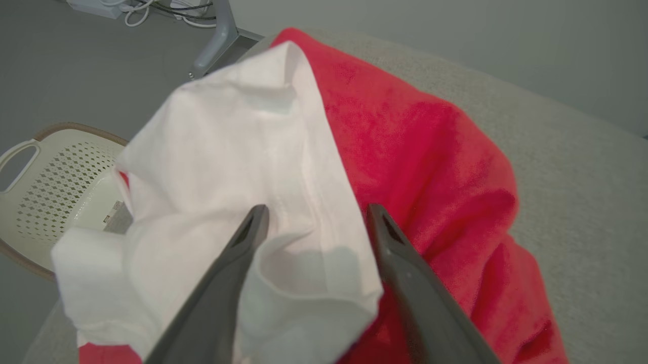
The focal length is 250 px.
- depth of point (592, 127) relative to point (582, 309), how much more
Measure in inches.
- around 3 inches
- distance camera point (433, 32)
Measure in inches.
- around 17 inches
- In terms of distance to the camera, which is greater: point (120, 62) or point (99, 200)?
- point (120, 62)
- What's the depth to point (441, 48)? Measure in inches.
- around 17 inches
